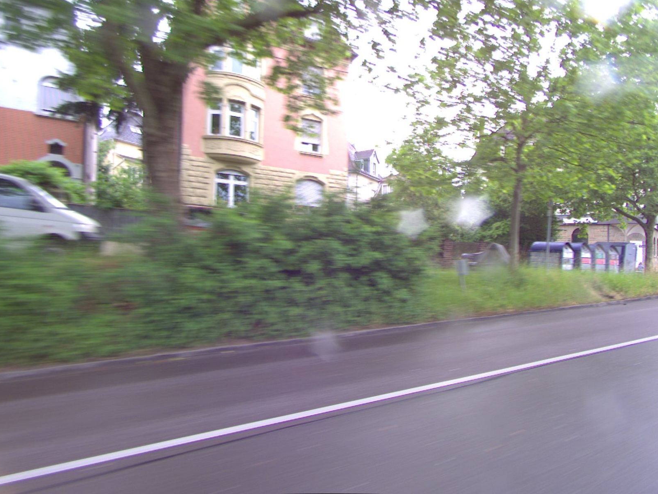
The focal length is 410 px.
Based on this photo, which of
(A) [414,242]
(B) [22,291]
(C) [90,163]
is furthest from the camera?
(C) [90,163]

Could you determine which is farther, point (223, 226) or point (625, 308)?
point (625, 308)

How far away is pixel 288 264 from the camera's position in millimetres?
7636

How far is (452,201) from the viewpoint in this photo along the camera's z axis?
26.3 meters

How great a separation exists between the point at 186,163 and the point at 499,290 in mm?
15535

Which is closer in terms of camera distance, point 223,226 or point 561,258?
point 223,226

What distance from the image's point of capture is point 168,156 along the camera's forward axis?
8.45m

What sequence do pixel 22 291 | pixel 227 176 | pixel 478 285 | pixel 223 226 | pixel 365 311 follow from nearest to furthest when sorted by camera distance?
pixel 22 291, pixel 223 226, pixel 365 311, pixel 478 285, pixel 227 176

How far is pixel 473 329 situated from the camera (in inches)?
328

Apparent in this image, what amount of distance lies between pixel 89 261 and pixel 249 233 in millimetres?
3561

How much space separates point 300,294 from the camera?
7410 mm

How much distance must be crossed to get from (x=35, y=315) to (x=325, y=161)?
63.6 ft

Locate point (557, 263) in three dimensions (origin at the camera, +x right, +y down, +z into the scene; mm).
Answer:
(8412, 574, 14798)

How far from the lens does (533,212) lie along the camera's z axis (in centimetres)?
2617

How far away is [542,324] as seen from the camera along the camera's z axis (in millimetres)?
9026

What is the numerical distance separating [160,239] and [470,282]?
835 centimetres

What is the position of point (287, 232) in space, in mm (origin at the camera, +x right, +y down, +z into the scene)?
(-796, -266, 7774)

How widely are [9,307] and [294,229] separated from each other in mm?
4342

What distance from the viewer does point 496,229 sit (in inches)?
998

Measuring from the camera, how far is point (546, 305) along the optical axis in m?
11.5

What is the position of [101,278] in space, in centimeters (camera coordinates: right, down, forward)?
(-340, 45, 609)

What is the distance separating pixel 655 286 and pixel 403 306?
44.7 ft

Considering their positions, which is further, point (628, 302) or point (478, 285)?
point (628, 302)
